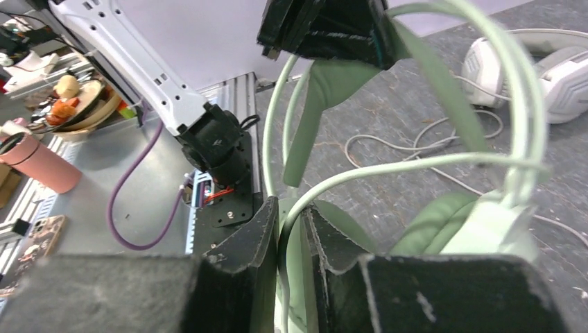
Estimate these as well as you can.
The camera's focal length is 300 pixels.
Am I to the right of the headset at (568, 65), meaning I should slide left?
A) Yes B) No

B) No

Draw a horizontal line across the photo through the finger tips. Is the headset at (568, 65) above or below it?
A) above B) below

A) above

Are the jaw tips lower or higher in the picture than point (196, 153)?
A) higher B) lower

B) lower

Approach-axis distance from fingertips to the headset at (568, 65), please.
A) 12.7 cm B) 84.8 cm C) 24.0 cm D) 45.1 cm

C) 24.0 cm

